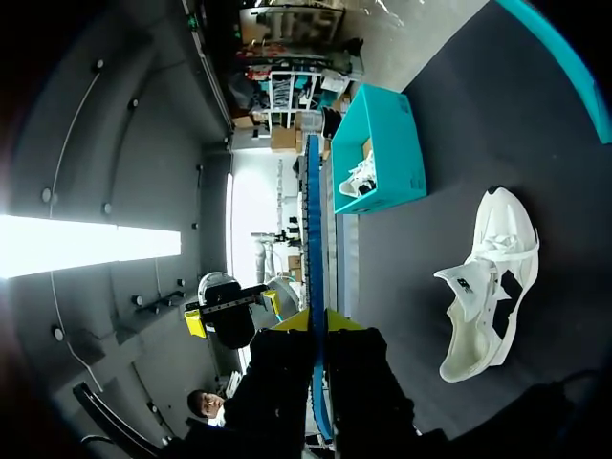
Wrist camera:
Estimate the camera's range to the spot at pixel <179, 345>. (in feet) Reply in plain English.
The spot at pixel <179, 345> sits about 9.2 ft away.
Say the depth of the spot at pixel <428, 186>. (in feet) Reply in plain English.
Close to 1.3 ft.
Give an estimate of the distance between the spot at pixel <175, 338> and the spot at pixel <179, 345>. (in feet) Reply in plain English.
Best guess: 0.7 ft.
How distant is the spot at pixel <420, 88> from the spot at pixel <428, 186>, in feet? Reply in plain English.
About 0.9 ft.
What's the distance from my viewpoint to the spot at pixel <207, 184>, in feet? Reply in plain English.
About 14.3 ft from the camera.
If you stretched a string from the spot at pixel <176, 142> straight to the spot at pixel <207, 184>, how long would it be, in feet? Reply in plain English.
About 4.9 ft, straight-line.
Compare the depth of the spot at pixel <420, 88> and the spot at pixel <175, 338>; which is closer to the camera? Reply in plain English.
I'd say the spot at pixel <420, 88>.
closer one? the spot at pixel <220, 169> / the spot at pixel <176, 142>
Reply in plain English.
Going with the spot at pixel <176, 142>.
